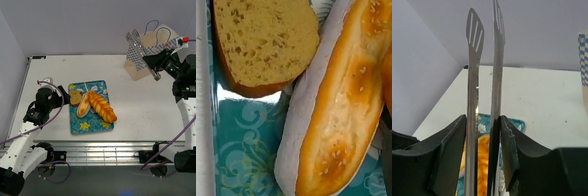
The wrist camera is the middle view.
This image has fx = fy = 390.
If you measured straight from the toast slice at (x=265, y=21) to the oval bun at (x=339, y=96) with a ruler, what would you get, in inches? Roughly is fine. 3 inches
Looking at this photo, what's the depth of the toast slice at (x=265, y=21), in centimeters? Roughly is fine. 31 centimeters
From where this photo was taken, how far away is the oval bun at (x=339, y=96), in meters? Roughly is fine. 0.31 meters
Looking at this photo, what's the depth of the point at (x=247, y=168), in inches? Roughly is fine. 13 inches
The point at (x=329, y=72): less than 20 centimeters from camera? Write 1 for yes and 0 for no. 0
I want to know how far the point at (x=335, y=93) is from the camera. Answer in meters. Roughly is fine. 0.31 meters
